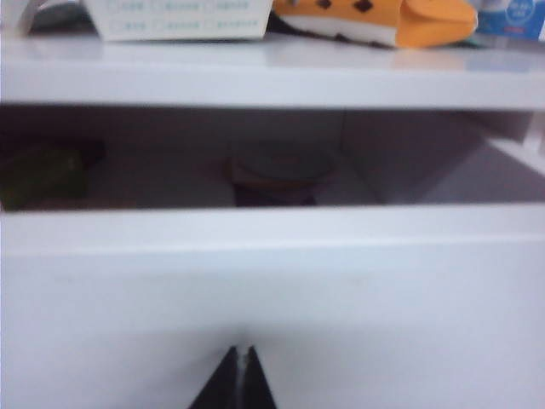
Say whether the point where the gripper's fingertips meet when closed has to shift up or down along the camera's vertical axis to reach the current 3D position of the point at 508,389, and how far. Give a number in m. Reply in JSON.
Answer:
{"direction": "down", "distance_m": 0.022}

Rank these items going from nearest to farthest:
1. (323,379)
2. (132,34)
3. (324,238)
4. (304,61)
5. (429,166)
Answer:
(324,238) < (323,379) < (304,61) < (132,34) < (429,166)

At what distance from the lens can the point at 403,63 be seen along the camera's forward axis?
8.63 inches

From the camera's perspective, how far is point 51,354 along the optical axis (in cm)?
10.1

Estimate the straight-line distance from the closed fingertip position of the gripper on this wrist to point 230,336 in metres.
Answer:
0.010

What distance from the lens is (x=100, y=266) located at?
0.294 ft

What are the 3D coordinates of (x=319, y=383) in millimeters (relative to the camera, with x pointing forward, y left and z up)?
(117, -12, -54)

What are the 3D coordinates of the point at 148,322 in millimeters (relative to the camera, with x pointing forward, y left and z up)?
(98, 33, -30)

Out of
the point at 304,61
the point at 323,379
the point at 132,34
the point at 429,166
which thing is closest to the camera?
the point at 323,379

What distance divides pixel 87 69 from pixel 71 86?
11 mm

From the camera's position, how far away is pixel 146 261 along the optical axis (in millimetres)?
90

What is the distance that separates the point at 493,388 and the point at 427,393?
0.022 metres

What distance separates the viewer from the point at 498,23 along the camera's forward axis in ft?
1.008

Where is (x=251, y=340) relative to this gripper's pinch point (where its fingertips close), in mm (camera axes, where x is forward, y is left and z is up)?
(10, -2, 1)

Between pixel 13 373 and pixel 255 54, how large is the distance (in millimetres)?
188

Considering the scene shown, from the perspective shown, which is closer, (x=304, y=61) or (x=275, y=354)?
(x=275, y=354)

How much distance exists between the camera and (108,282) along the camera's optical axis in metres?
0.092

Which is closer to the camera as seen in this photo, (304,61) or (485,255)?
(485,255)

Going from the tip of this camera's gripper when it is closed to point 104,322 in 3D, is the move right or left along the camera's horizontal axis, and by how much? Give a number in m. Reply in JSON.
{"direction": "left", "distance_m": 0.035}

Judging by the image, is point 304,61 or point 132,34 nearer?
point 304,61

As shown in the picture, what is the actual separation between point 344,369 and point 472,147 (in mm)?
195

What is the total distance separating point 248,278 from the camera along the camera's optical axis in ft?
0.313

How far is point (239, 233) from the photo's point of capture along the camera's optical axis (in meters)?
0.094

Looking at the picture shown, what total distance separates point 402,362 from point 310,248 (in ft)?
0.175

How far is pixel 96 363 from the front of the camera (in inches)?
4.07

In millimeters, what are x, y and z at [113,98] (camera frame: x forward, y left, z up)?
(182, 78, 50)

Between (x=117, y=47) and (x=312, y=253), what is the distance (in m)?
0.189
